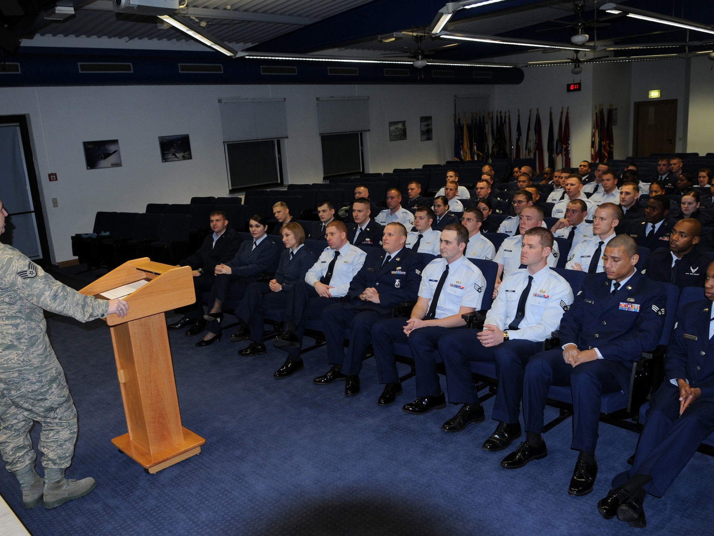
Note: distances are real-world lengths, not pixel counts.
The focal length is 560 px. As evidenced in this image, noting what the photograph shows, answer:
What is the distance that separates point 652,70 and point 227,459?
60.2 ft

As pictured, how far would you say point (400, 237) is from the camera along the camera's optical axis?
14.8ft

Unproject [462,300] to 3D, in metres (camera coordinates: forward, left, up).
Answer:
(4.02, -0.75, -0.23)

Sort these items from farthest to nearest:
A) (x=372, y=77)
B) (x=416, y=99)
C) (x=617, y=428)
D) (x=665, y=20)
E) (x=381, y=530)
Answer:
(x=416, y=99)
(x=372, y=77)
(x=665, y=20)
(x=617, y=428)
(x=381, y=530)

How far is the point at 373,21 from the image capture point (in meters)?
8.27

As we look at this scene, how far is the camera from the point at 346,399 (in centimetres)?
419

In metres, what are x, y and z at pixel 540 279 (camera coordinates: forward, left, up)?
(3.65, -1.20, -0.07)

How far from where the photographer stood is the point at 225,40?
11185mm

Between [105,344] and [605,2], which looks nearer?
[105,344]

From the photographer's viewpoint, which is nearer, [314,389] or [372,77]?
[314,389]

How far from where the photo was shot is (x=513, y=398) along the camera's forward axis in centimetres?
337

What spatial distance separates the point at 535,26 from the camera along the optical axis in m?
13.3

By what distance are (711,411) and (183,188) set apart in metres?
10.4

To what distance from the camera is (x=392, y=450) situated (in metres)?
3.47

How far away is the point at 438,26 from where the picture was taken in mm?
6031

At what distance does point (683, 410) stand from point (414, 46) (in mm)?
12057

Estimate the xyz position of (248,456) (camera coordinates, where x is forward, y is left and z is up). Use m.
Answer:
(3.50, 0.67, -1.18)

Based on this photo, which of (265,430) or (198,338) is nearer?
(265,430)

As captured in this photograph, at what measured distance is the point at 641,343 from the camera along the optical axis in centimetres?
315

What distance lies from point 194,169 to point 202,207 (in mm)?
2994

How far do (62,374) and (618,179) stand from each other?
27.2 feet

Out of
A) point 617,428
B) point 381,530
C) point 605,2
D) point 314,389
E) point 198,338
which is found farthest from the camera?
point 605,2

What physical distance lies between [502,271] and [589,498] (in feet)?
7.98
